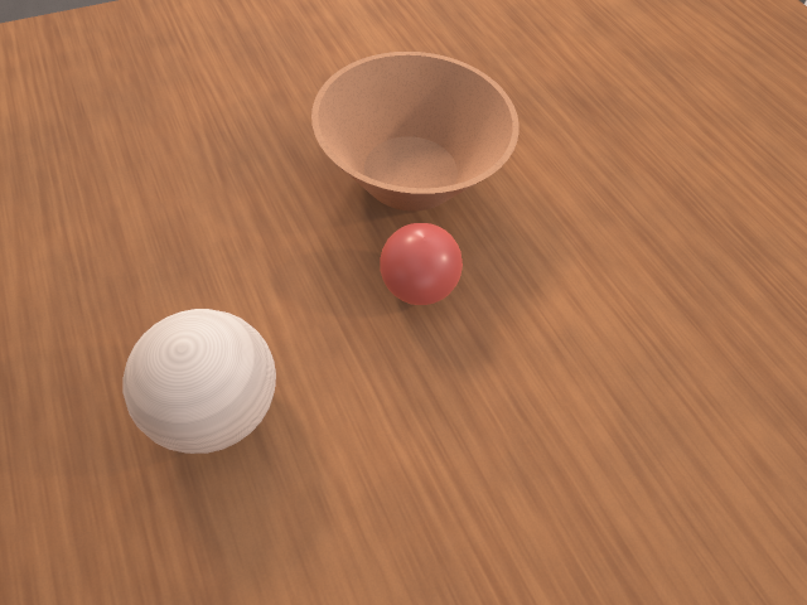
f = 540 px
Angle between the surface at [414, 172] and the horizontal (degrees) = 0
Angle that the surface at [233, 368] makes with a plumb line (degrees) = 52
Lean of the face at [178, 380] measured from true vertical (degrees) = 67
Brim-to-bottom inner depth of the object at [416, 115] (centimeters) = 3.9
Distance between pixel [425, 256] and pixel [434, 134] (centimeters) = 11.7
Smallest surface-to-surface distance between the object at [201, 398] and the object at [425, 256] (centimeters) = 6.3
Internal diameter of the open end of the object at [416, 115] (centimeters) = 10.1
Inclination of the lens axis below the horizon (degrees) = 59
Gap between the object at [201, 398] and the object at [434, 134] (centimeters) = 8.6
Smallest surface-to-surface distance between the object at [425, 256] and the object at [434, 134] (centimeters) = 1.3
